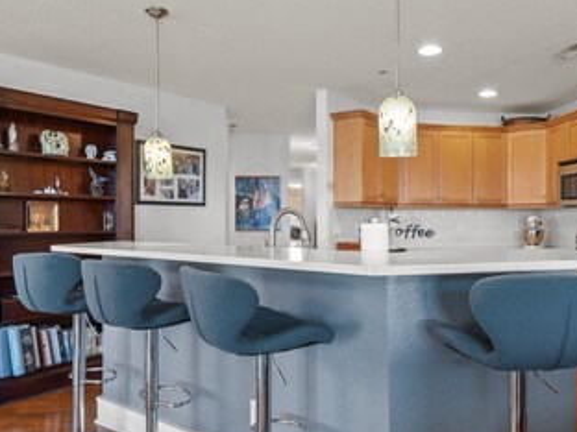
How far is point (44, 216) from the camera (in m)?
3.812
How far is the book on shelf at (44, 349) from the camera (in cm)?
359.3
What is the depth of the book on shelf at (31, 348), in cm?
351.4
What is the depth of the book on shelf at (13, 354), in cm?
343.9
